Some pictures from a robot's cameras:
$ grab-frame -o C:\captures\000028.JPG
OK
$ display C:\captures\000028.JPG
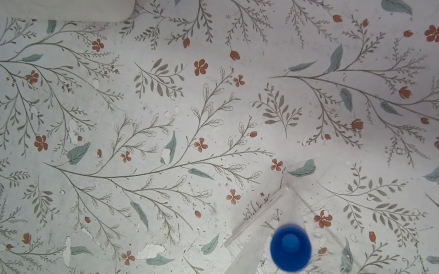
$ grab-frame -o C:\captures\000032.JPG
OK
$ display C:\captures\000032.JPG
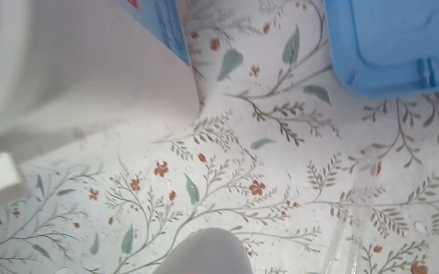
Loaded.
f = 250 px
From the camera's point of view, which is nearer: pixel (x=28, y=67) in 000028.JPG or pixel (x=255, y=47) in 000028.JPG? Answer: pixel (x=255, y=47) in 000028.JPG
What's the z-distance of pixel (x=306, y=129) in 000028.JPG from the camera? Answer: around 24.7 centimeters
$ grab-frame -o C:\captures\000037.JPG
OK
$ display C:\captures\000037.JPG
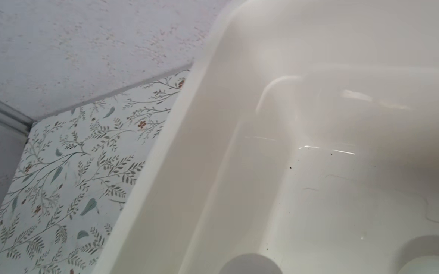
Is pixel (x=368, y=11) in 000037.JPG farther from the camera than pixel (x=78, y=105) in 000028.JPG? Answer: no
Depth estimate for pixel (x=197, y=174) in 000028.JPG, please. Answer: around 27.0 centimeters
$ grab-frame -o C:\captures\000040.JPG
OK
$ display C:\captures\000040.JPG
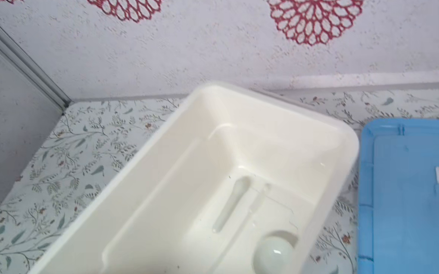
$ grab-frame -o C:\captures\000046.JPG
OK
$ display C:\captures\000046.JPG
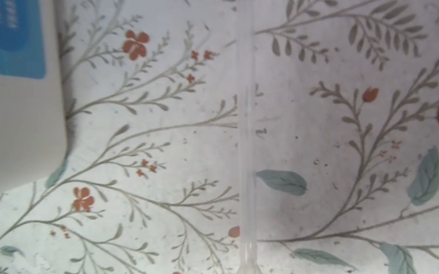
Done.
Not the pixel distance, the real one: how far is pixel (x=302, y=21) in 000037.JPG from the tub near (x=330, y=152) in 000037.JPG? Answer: around 15.7 centimeters
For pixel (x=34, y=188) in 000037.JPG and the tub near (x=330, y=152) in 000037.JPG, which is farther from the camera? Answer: pixel (x=34, y=188) in 000037.JPG
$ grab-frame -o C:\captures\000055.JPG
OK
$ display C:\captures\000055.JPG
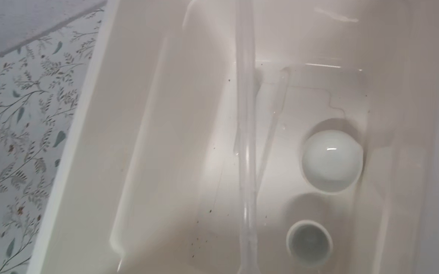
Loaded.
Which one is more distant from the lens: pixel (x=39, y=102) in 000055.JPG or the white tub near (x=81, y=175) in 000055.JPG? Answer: pixel (x=39, y=102) in 000055.JPG
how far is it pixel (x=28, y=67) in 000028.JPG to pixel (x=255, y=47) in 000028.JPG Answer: around 27.5 centimeters
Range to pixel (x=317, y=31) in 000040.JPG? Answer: around 48.9 centimeters
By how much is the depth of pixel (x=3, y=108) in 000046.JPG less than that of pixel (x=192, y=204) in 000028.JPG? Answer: 14.6 centimeters
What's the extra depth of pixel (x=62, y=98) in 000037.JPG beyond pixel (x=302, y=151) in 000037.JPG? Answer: around 29.2 centimeters
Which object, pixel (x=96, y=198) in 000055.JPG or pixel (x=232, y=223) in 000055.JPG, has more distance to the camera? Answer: pixel (x=232, y=223) in 000055.JPG
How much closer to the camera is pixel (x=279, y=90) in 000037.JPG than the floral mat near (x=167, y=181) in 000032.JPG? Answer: 4.1 centimeters
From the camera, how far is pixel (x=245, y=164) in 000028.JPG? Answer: around 25.8 centimeters
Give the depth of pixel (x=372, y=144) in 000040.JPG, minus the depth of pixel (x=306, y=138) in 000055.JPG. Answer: 12.2 centimeters
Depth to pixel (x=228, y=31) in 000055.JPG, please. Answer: around 31.3 centimeters
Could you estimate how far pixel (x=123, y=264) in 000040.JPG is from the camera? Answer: around 34.4 centimeters
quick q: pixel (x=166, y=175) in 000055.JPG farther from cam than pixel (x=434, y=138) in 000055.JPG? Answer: yes
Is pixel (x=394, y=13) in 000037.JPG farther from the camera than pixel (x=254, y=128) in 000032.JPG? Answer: no
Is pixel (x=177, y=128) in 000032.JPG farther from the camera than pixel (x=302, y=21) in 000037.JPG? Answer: yes
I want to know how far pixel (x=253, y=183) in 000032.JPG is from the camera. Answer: around 22.9 centimeters
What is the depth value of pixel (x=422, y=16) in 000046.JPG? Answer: around 9.1 centimeters
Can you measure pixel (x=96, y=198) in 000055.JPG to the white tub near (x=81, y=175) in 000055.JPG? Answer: around 2.3 centimeters
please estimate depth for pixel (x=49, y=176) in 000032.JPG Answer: around 33.1 centimeters
